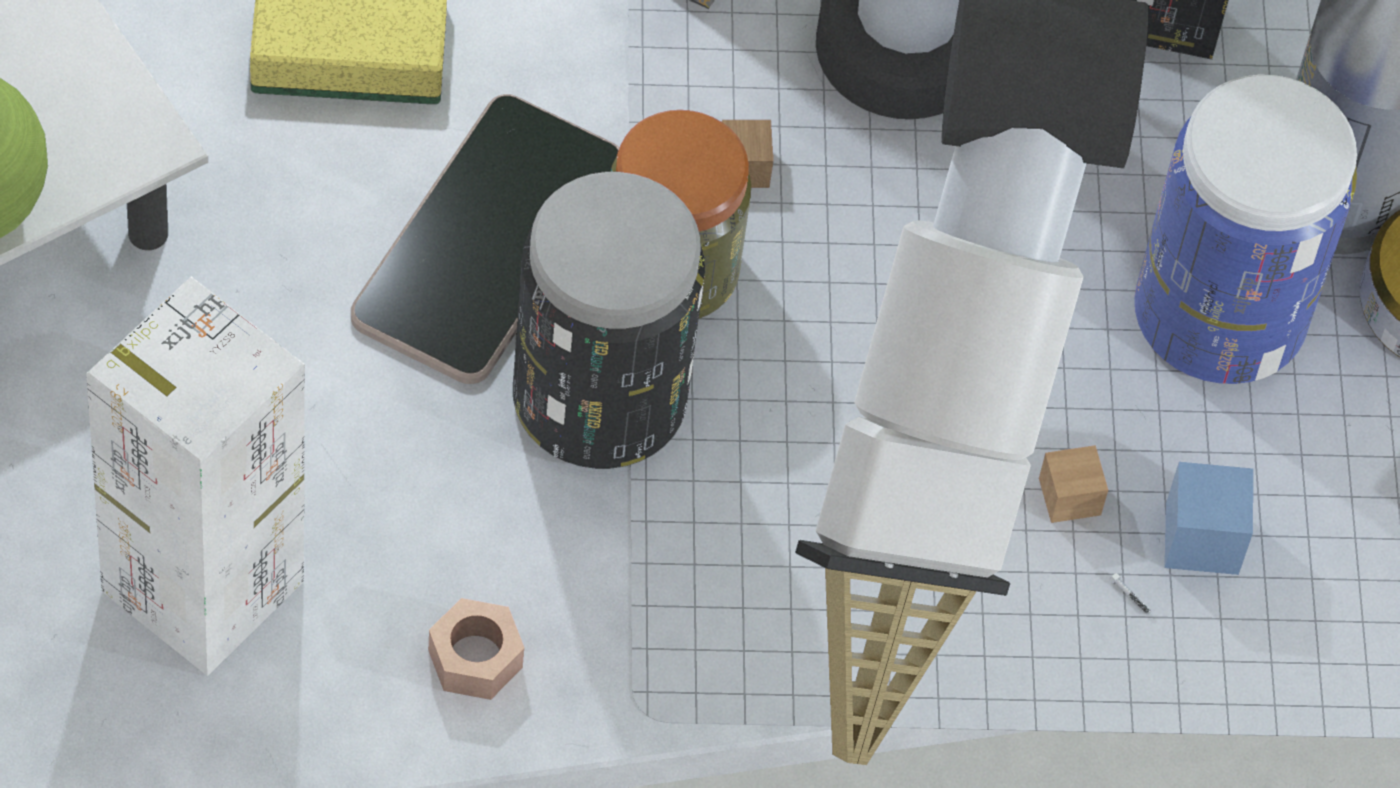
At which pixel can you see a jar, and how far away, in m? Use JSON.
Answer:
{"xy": [1246, 229], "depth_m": 2.284}

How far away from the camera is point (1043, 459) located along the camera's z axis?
237.1 centimetres

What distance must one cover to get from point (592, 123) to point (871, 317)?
17.2cm

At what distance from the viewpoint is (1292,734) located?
90.77 inches

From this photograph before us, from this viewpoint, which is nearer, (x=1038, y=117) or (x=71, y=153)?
(x=1038, y=117)

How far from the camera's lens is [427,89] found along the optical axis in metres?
2.437

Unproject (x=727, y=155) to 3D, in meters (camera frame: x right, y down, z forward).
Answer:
(0.013, -0.111, 2.332)

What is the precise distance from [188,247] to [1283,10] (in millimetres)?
565

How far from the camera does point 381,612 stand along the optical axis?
2.305 meters

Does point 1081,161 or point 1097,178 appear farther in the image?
point 1097,178

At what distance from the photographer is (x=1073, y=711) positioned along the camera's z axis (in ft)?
7.558

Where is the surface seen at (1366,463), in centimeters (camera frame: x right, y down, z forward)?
(31.8, 3.3, 238.2)

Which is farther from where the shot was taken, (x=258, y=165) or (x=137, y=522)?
(x=258, y=165)

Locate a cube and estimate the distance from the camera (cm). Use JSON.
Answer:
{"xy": [1073, 484], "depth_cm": 233.7}

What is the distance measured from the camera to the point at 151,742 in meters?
2.264

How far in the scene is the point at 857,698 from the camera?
1.991 meters

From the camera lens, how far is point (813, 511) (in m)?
2.348

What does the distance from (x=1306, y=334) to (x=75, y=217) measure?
1.938ft

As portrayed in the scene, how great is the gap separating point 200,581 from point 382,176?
298mm
